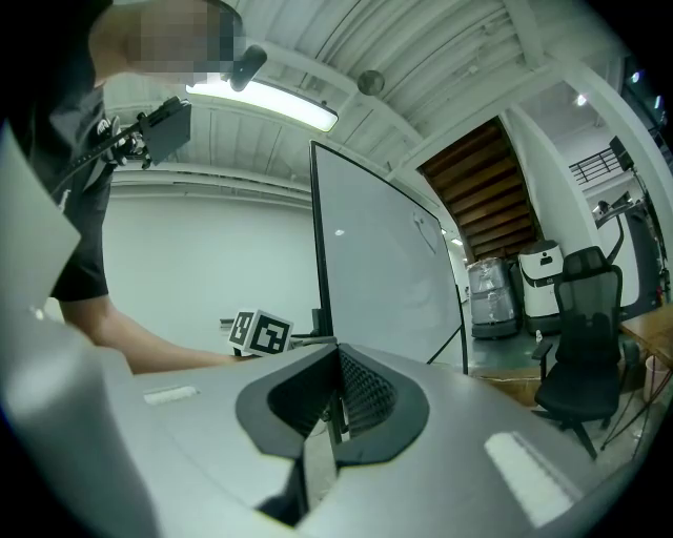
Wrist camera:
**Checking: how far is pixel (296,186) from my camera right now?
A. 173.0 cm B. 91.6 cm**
A

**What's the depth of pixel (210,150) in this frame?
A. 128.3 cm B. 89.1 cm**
A

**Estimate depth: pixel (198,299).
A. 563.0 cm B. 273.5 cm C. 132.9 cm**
C

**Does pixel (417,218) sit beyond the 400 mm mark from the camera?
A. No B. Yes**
B

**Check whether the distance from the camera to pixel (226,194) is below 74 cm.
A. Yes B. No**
B

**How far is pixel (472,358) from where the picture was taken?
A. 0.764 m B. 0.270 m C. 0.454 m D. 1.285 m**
D

